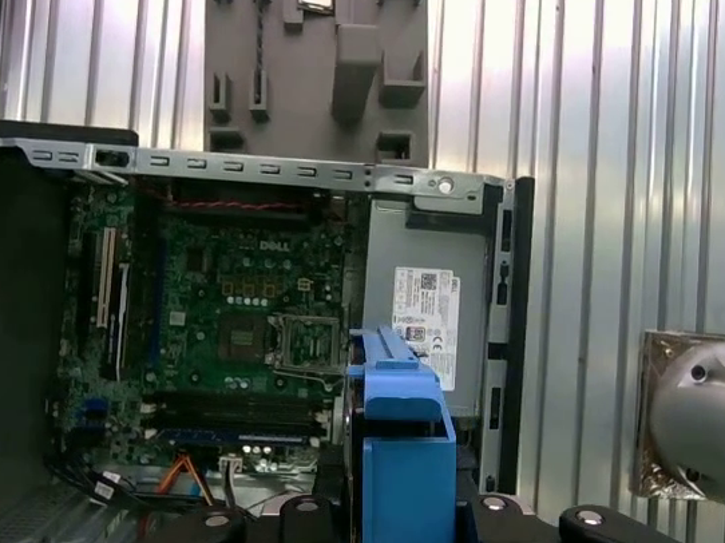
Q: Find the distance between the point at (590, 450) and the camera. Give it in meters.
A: around 0.516 metres
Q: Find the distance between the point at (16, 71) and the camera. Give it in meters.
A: around 0.478 metres
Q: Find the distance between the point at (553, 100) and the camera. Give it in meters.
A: around 0.518 metres
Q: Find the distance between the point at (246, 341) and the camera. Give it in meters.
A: around 0.470 metres
